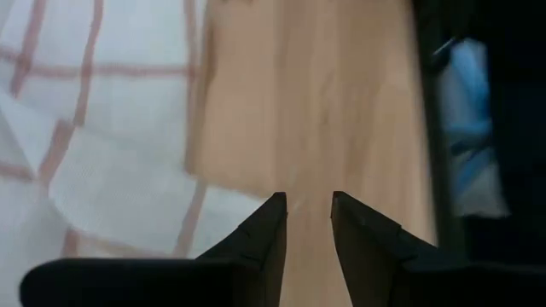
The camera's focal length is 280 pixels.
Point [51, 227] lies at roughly one hundred thirty-four millimetres from the camera.
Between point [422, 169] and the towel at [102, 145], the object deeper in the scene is point [422, 169].
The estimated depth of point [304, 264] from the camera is one hundred sixty millimetres.
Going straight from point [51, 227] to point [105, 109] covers sixty-five millimetres.
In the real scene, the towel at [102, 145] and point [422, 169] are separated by one hundred ninety-one millimetres, point to point.
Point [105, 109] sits one hundred fifty-one millimetres from the camera.
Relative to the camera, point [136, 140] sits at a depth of one hundred fifty-two millimetres.
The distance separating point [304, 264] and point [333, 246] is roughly twenty millimetres.
